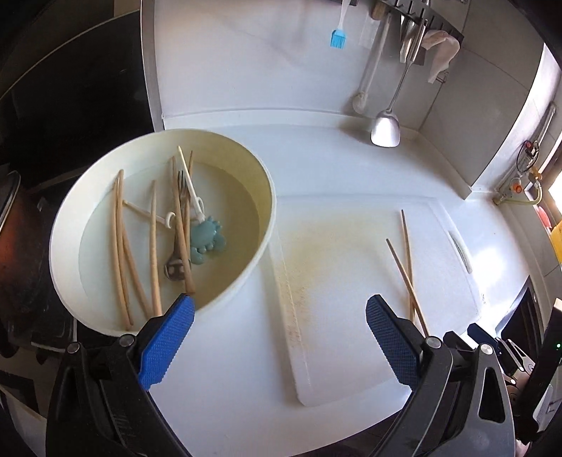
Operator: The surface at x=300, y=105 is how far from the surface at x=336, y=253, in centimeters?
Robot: about 37.4 centimetres
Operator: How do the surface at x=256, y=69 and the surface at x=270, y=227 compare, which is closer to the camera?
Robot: the surface at x=270, y=227
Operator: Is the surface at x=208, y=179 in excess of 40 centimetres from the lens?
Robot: no
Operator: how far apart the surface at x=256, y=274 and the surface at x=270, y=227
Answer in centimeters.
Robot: about 7.6 centimetres
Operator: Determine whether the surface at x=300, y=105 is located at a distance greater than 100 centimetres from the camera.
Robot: no
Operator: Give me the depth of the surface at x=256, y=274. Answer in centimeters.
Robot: about 25.0 centimetres
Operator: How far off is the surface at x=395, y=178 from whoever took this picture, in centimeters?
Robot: about 41.8 centimetres
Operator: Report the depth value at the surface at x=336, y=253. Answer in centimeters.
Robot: about 27.3 centimetres
